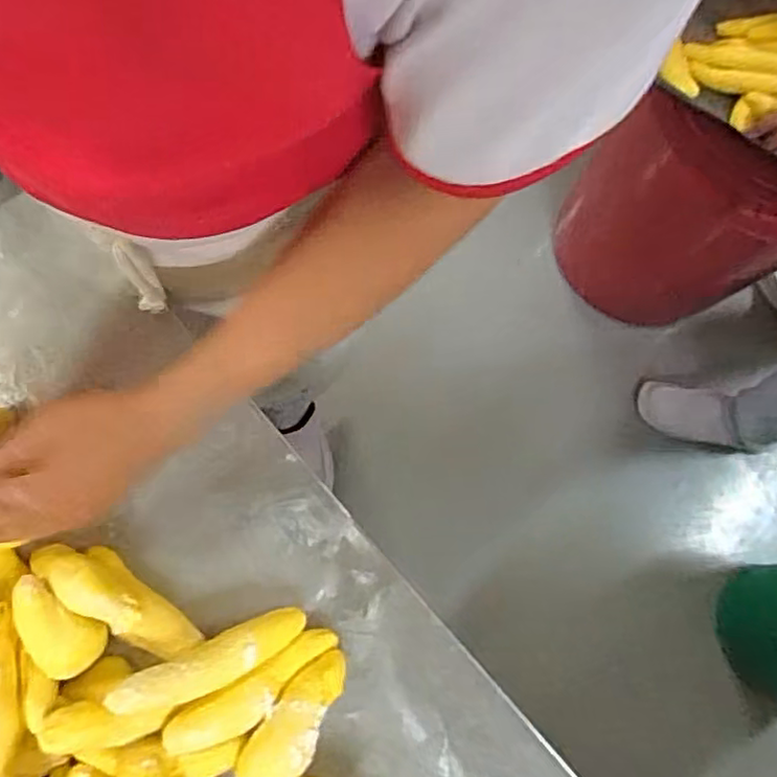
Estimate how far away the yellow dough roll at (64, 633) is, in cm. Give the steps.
Endpoints: (11, 591), (101, 656)
Physical span ~ 7.8 cm
Span in the image = sqrt((101 - 11)**2 + (656 - 591)**2) = 111 px
Focal length ~ 660 px
Depth = focal length * physical span / span in the image = 660 * 7.8 / 111 = 46.4 cm
